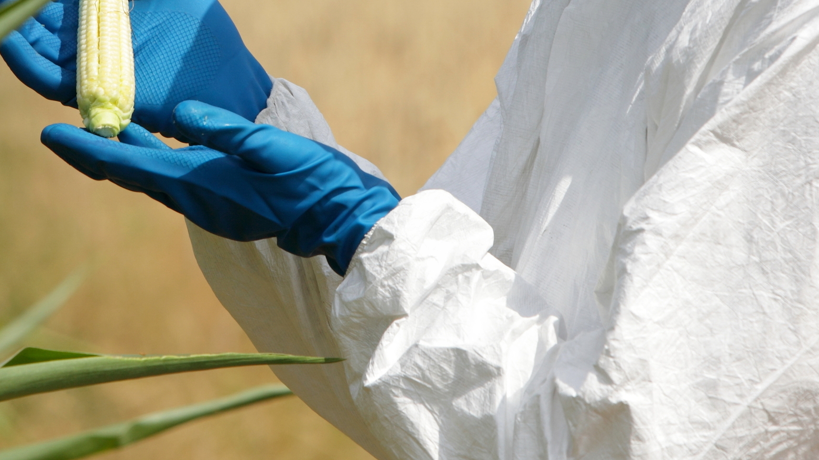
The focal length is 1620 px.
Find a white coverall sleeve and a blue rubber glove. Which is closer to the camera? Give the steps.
White coverall sleeve: pixel (680, 303), depth: about 82.4 cm
Blue rubber glove: pixel (240, 180), depth: about 101.8 cm
Compare the depths: 82.4 < 101.8
Answer: white coverall sleeve
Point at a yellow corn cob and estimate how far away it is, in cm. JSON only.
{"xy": [103, 42], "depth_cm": 110.9}
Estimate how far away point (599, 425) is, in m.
0.816
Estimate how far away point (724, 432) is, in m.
0.813
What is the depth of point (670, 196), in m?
0.830
